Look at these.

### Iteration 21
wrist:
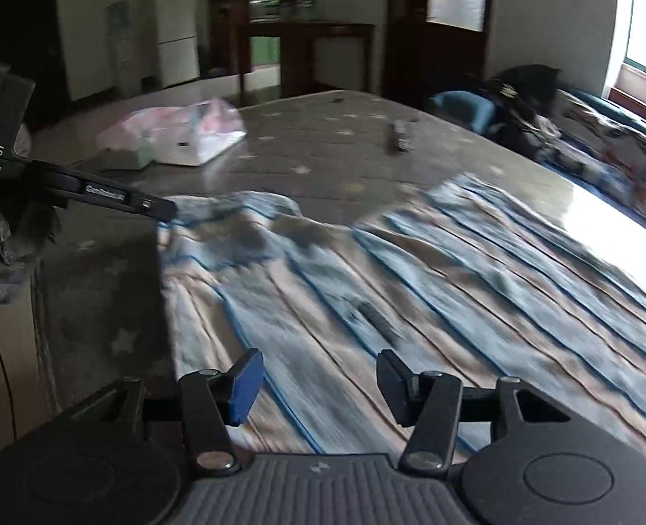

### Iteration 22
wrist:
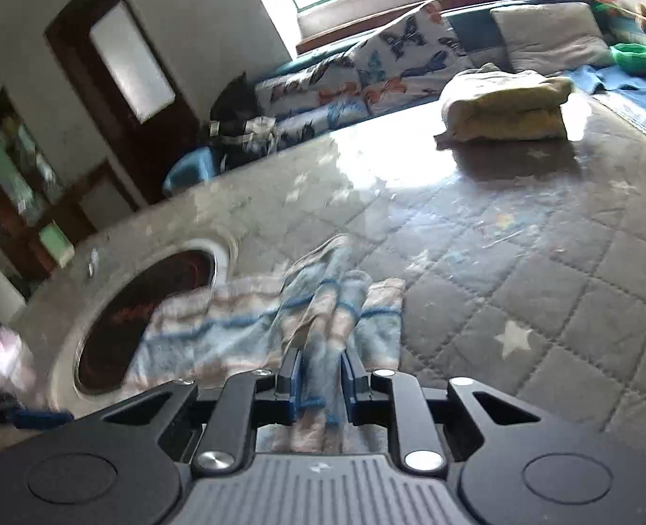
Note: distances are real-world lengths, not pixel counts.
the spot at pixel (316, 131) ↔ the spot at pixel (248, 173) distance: 120 cm
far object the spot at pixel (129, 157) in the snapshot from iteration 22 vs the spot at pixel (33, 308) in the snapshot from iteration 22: The spot at pixel (129, 157) in the snapshot from iteration 22
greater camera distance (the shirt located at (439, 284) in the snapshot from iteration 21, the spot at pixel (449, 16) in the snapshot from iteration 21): The spot at pixel (449, 16) in the snapshot from iteration 21
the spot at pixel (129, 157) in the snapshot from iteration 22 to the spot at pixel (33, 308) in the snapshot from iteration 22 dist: 230 cm
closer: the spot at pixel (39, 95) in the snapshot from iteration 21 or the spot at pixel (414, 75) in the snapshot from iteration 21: The spot at pixel (414, 75) in the snapshot from iteration 21
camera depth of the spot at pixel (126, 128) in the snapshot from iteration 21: 42 cm
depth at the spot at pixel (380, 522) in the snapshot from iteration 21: 4 cm
